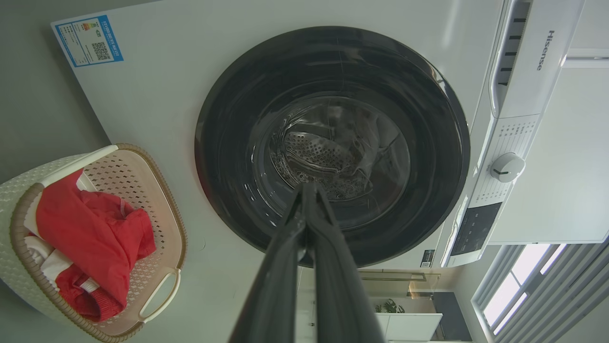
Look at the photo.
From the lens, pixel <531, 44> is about 13 inches away.
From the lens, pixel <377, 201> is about 19 inches away.
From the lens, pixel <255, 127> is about 16 inches away.
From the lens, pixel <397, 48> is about 13 inches away.
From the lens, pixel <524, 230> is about 24 inches away.
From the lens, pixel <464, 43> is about 13 inches away.
